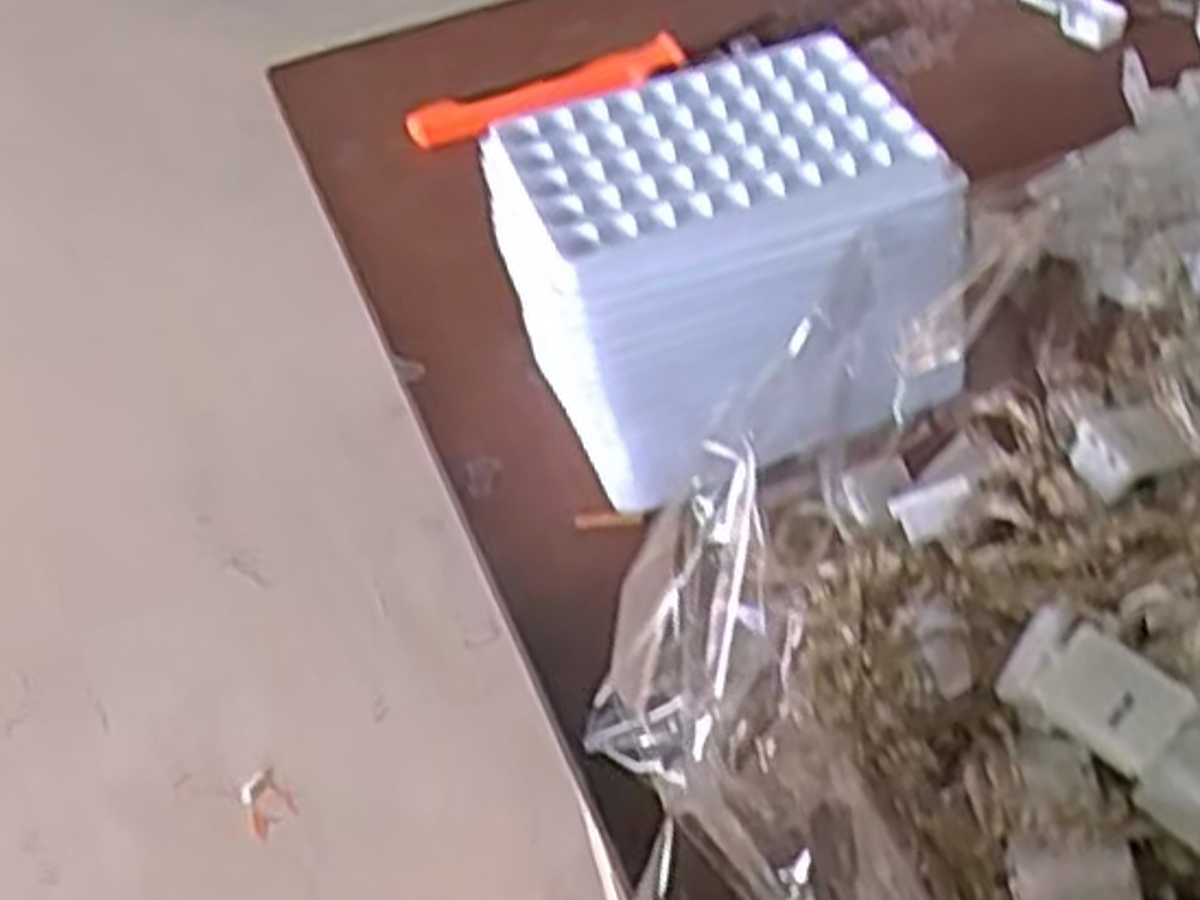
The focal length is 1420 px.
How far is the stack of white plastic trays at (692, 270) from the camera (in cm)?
46.5
